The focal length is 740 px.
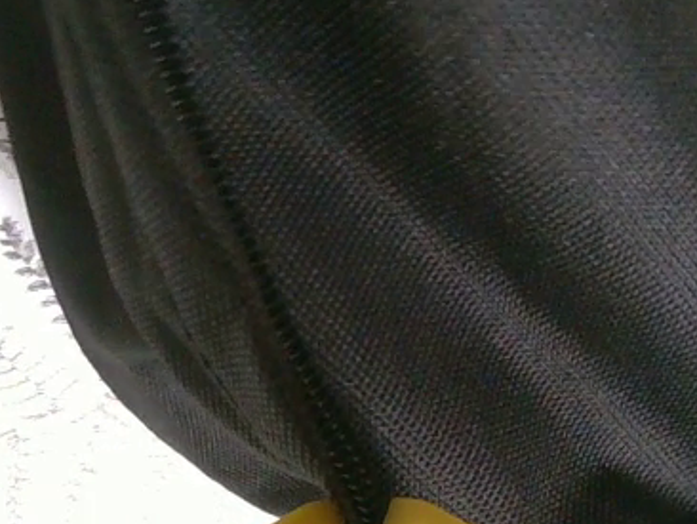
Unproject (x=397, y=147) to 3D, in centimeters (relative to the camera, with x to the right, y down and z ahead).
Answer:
(0.6, -1.4, 8.8)

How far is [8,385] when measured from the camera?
0.613ft

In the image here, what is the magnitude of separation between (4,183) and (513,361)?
0.448 feet

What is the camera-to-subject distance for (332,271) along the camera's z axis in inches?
3.35

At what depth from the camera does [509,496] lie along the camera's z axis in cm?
10.1

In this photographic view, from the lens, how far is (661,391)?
0.109 meters

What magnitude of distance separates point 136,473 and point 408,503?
13.9 centimetres

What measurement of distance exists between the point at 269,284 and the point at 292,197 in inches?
0.40

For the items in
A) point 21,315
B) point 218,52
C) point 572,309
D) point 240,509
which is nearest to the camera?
point 218,52

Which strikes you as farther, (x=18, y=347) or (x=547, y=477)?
(x=18, y=347)

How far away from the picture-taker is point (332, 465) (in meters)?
0.080

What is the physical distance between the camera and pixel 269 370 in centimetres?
8.2

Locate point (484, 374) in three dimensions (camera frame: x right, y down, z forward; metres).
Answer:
(0.018, 0.015, 0.097)

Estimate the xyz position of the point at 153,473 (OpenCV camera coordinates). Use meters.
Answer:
(-0.055, 0.059, 0.207)

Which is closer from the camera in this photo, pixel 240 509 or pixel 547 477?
pixel 547 477

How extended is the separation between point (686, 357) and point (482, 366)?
34mm

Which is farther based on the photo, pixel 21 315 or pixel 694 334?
pixel 21 315

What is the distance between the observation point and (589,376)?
0.106 m

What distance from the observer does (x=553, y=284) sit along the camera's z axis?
0.101m

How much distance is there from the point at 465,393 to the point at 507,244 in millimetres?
20

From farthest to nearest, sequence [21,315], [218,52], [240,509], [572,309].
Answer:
[240,509]
[21,315]
[572,309]
[218,52]

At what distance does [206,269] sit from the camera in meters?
0.083
